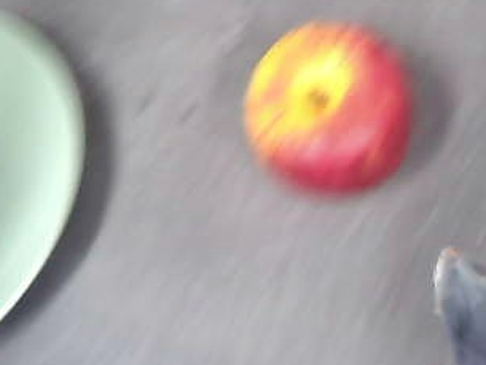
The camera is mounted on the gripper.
how wide is the apple @ 327,105, more than 8 cm? (Y/N)

N.

How far is the apple @ 327,105 from where the picture was taken? In centimetres, please. Digits only.

28.8

